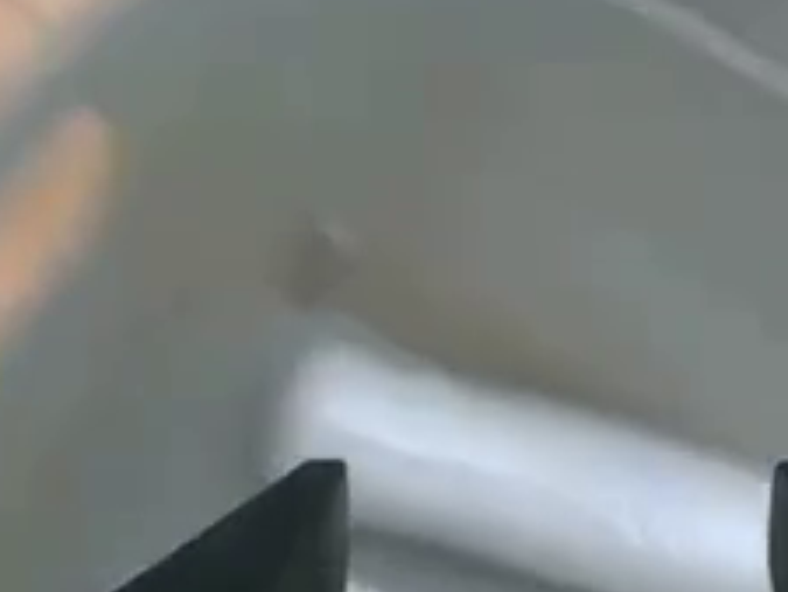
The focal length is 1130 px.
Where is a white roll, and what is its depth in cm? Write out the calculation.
Pixel: (516, 495)
Endpoints: (503, 569), (554, 405)
Size in pixels = √((554 − 503)² + (569 − 405)²) = 172 px
Real size ≈ 2.8 cm
Depth = focal length × real size ÷ size in pixels = 1130 × 2.8 ÷ 172 = 18.4 cm
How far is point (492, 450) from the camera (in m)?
0.180
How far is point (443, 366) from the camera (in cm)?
19.2
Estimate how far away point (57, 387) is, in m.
0.171
